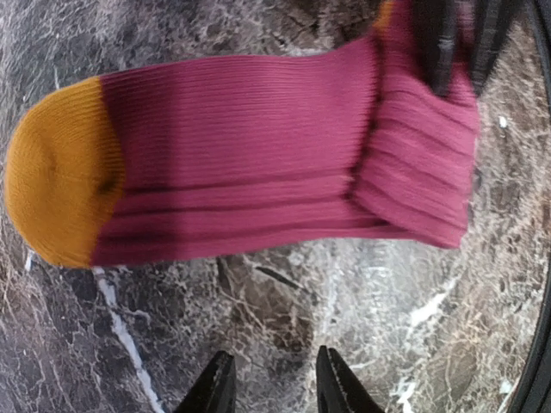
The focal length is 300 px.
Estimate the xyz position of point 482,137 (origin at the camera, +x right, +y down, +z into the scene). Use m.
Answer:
(0.092, -0.030, 0.101)

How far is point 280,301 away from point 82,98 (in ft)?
0.34

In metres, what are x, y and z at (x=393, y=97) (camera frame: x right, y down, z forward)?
(0.040, -0.036, 0.085)

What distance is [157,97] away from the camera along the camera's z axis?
93mm

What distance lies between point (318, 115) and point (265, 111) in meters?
0.02

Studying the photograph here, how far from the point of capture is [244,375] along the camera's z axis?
0.342 feet

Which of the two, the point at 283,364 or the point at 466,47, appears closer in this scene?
the point at 466,47

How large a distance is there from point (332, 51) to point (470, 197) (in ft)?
0.26

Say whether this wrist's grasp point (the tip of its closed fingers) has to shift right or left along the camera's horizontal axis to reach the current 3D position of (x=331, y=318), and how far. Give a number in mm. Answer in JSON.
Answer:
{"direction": "right", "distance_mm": 21}

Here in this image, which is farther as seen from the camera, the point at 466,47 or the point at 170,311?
the point at 170,311

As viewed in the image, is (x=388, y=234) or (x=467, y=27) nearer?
(x=467, y=27)

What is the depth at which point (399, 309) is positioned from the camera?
10.4 centimetres

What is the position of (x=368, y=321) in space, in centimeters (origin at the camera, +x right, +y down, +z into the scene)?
(3.9, 4.4, 10.4)

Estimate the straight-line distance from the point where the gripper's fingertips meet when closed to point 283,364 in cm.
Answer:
1.4

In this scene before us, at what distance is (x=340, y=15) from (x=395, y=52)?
0.03 meters

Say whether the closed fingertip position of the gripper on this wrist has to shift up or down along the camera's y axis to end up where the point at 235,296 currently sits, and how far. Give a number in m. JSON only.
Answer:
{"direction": "up", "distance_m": 0.022}

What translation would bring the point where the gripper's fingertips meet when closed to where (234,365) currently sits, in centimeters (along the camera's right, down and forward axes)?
(-1.6, 0.7, 1.1)

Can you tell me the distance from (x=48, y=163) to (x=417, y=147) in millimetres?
128

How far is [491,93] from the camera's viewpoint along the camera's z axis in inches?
3.95

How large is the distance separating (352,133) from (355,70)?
0.02 metres

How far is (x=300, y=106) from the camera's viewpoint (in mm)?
94

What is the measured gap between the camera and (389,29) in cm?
8.7

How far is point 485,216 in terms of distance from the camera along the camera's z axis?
10.3 cm

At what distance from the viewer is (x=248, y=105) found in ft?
0.31

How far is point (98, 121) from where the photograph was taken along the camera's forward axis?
0.09 metres
